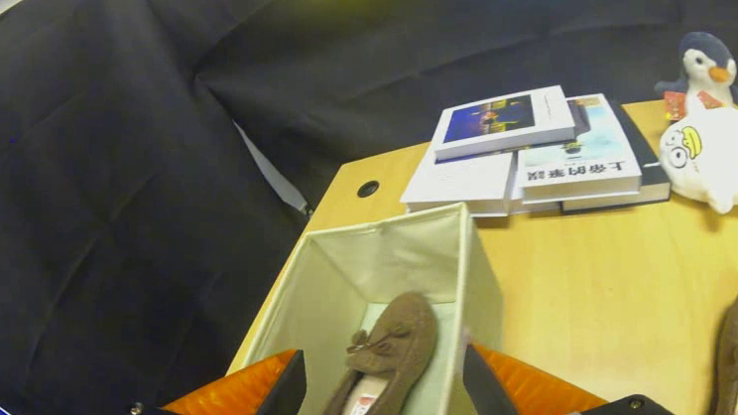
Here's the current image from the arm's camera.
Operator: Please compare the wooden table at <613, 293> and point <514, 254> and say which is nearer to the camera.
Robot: The wooden table at <613, 293> sits closer.
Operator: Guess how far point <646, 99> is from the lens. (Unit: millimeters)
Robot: About 500 millimeters from the camera.
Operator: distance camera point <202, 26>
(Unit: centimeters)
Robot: Close to 70.8 centimeters.
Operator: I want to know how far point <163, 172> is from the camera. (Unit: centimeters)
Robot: Somewhere near 75.4 centimeters.
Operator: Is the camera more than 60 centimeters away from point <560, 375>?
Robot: no
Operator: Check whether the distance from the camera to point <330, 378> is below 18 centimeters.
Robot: no
